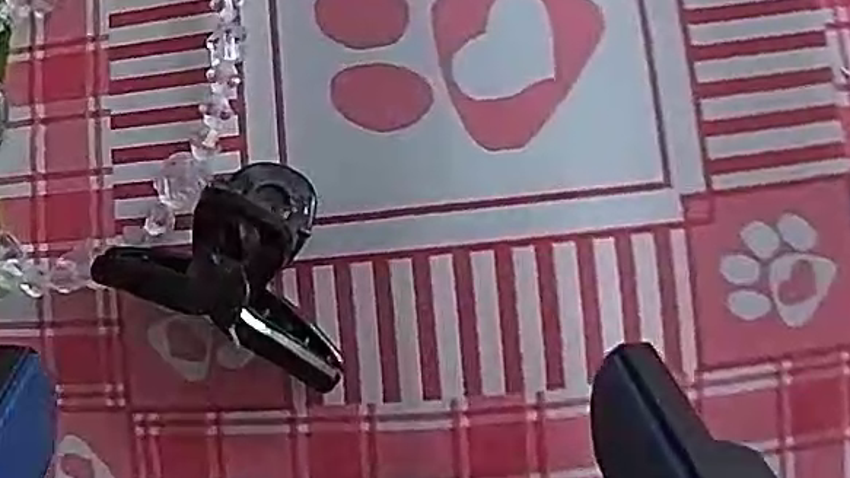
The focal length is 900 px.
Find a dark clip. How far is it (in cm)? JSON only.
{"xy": [251, 223], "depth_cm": 13.4}
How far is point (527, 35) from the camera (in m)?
0.146
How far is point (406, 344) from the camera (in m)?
0.142
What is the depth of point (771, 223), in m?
0.133
